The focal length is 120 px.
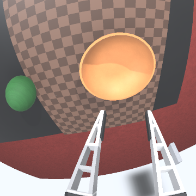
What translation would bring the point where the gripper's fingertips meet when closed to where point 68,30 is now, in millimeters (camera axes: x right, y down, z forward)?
(-79, -114, 27)

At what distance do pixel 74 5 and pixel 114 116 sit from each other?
25.5 cm

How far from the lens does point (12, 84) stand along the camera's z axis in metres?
0.156

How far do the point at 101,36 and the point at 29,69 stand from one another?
139 mm

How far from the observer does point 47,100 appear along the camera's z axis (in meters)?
0.241

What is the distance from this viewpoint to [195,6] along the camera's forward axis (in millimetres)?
482

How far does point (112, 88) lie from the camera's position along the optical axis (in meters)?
0.211

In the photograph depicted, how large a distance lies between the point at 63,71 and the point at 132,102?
0.164 metres

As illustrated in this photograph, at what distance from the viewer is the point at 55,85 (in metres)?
0.218

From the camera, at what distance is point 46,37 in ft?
0.509

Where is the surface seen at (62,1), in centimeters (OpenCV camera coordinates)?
(-6.0, -13.0, 12.1)

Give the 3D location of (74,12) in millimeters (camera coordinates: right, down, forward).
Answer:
(-41, -118, 134)

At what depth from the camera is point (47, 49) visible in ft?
0.555

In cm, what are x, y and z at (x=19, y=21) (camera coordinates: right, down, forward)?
(-13.2, -11.3, 13.1)

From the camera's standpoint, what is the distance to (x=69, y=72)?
0.201 meters

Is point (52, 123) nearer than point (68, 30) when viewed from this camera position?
No

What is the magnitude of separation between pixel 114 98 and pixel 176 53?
15.1 centimetres

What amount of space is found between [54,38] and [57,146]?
1.976m

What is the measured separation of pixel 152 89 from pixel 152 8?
0.172 metres

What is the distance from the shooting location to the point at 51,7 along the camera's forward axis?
125 mm

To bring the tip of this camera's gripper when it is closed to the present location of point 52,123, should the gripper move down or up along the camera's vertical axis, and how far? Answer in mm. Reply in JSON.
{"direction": "down", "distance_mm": 49}
